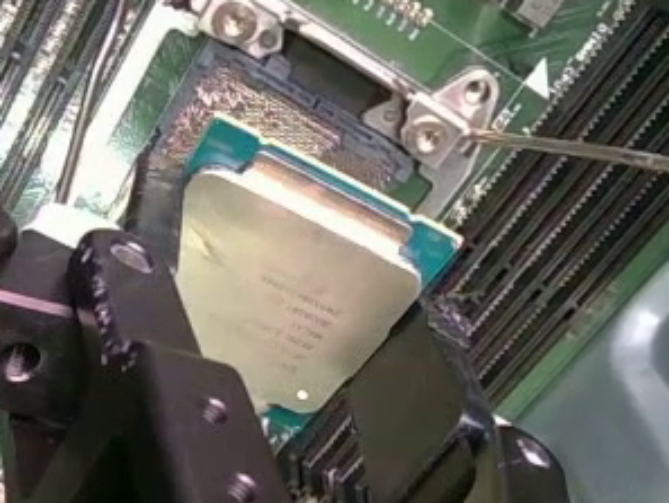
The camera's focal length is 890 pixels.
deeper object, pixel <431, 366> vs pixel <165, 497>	pixel <431, 366>
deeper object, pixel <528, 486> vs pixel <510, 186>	pixel <510, 186>
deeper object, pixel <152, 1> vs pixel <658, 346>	pixel <658, 346>
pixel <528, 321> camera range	219 millimetres
